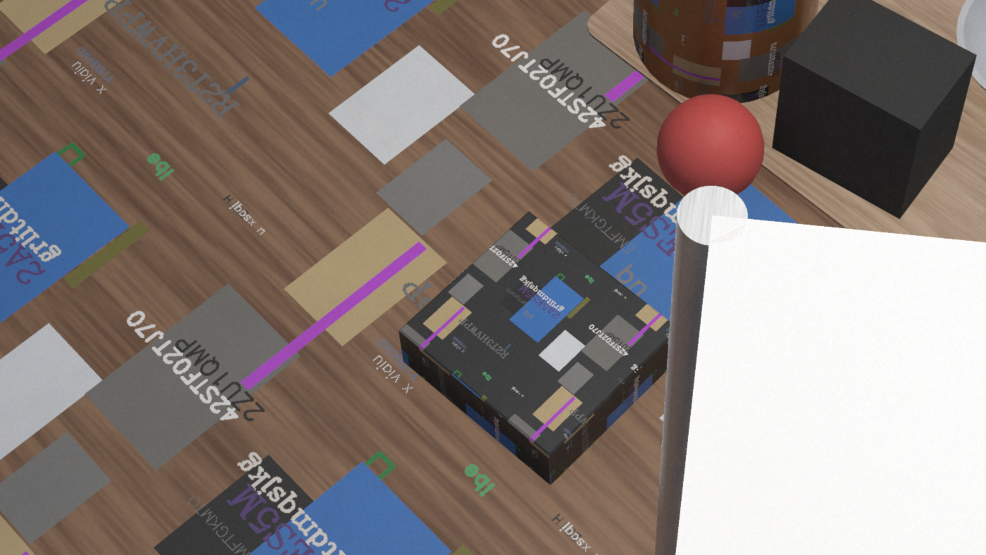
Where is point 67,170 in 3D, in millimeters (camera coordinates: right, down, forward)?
(-184, -46, 952)

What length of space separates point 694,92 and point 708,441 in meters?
0.43

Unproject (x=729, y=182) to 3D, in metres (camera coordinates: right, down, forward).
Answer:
(0.097, -0.039, 0.902)

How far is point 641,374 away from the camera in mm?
868

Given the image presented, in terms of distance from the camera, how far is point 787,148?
3.071 feet

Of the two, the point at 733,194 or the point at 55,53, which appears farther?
the point at 55,53

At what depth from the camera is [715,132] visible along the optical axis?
89.5 centimetres

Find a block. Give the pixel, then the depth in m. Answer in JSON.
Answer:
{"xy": [871, 101], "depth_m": 0.873}

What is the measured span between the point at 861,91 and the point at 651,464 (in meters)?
0.17

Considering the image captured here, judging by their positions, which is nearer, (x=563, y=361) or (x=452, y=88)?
(x=563, y=361)

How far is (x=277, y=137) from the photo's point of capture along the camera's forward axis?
0.96 meters

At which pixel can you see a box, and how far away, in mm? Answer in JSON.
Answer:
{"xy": [538, 346], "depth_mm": 868}

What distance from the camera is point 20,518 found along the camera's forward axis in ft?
2.85

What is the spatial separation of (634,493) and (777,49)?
7.87 inches

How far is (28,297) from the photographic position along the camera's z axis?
0.92 metres

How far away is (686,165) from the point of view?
90.0cm

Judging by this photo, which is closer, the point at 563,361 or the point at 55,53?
the point at 563,361

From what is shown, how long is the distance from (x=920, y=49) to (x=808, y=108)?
0.05 metres

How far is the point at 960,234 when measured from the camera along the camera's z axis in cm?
91.7
